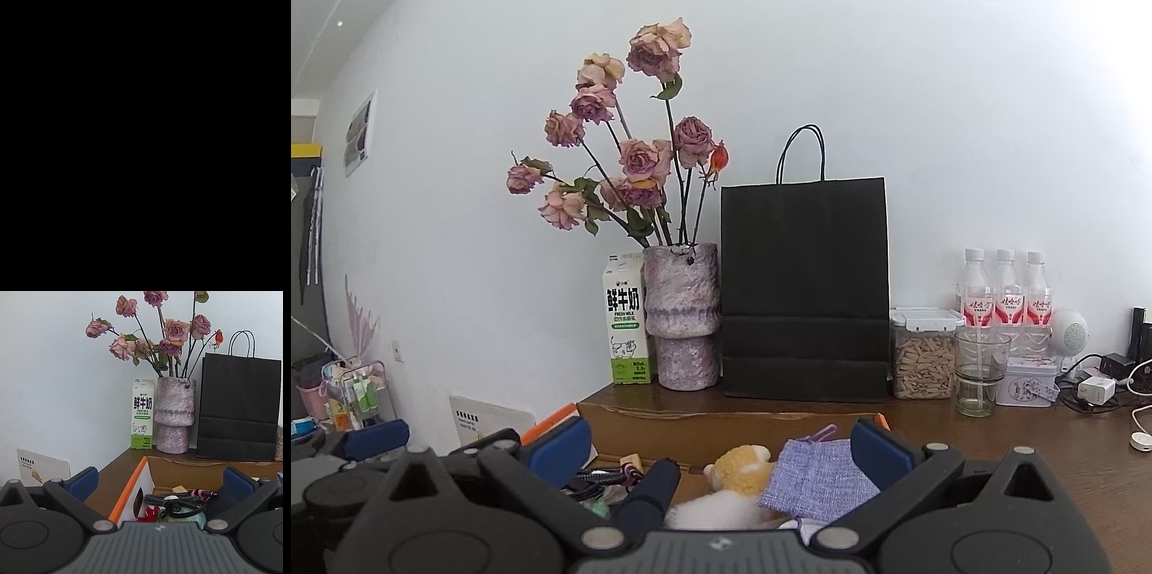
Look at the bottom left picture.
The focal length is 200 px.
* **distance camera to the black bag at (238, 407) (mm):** 563
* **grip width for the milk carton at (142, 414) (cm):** 7.0
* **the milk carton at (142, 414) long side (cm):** 23.2
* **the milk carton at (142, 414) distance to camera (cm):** 63.9
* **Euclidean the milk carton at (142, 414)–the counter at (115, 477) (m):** 0.262
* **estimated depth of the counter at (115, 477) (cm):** 42.8
